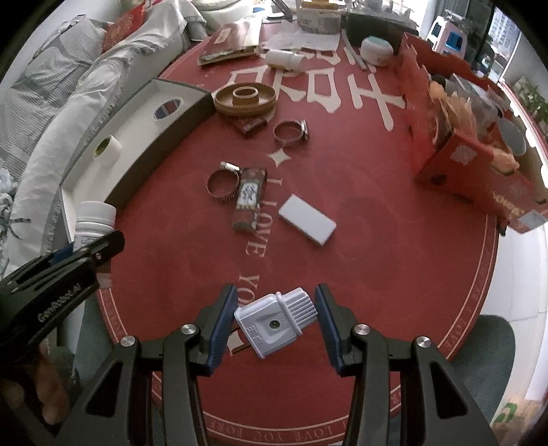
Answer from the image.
Query: Where should a robot be, right or left of the red cloth at pixel (377,220), to push it away from the side edge of the picture it's nearest?
Result: right
Query: Which way should the camera turn, left or right, for the red cloth at pixel (377,220) to still be visible after whatever is at the centre of the current view has left the frame?
Result: right
